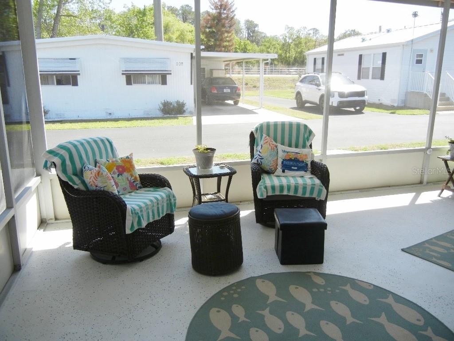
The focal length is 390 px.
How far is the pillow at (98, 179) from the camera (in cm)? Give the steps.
Edges: (83, 165), (118, 195)
Physical size ≈ 37.8 cm
Apparent size = √((118 - 83)² + (195 - 165)²) = 46 px
Distance from the camera = focal length × physical size / apparent size = 390 × 37.8 / 46 = 320.5 cm
